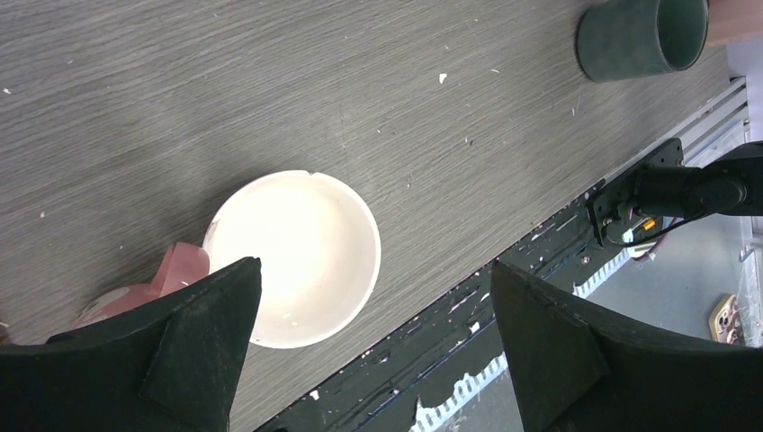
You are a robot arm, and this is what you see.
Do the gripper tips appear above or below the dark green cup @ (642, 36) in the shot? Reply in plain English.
The gripper tips appear below the dark green cup @ (642, 36) in the shot.
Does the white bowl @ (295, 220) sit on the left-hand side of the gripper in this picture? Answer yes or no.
Yes.
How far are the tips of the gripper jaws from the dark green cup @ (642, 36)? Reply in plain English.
37.9 centimetres.
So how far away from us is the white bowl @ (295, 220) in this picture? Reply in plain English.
The white bowl @ (295, 220) sits about 29.3 centimetres away.
